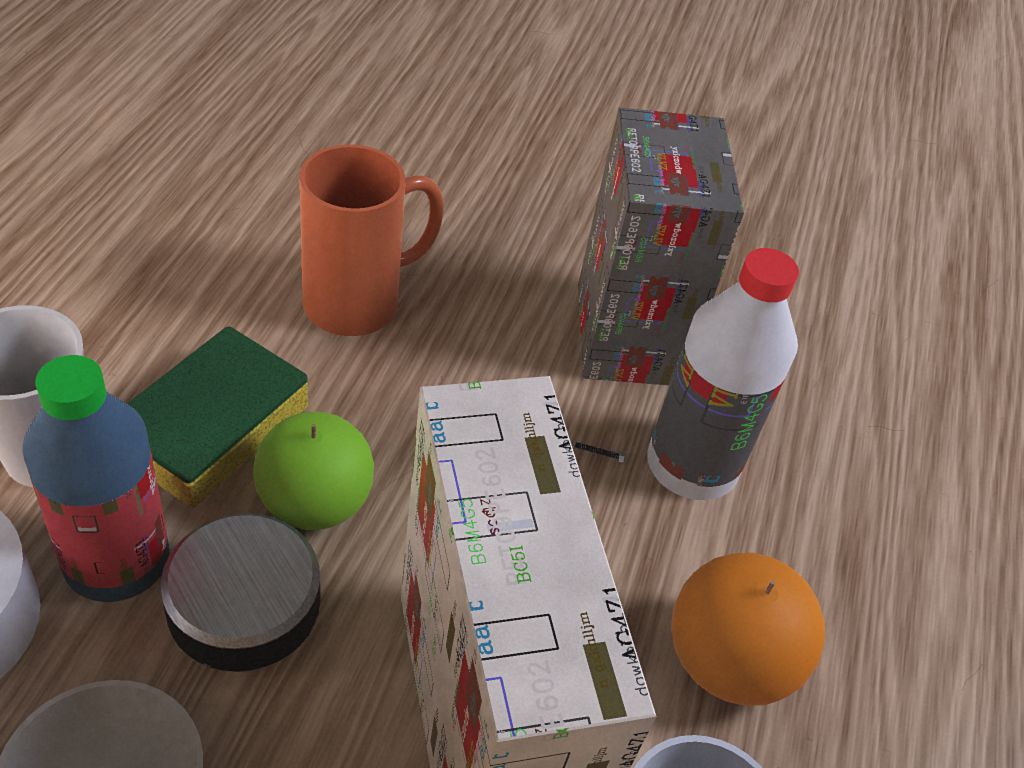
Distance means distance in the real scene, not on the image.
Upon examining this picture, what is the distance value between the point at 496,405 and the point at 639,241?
0.221 metres

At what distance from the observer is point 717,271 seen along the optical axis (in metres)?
0.708

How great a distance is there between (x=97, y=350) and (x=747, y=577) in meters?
0.447

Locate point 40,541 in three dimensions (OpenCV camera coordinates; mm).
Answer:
(-273, 91, 651)

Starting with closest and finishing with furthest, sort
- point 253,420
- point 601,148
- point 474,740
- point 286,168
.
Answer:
point 474,740 < point 253,420 < point 286,168 < point 601,148

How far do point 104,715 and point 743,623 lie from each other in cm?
33.4

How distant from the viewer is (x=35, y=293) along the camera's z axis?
77.6 cm

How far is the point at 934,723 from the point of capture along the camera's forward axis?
2.113ft

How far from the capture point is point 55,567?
641 mm

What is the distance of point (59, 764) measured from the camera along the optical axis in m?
0.565

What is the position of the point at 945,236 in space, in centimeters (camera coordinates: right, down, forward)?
(36.3, -12.4, 94.2)

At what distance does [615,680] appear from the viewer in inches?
16.86

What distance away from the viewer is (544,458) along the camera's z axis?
49.4 cm

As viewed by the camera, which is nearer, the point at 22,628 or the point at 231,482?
the point at 22,628

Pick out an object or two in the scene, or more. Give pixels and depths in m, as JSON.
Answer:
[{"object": "sponge", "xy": [216, 412], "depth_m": 0.688}]

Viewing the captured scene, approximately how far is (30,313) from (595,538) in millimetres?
370

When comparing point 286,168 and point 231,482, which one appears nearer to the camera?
point 231,482

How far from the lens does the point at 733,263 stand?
886mm
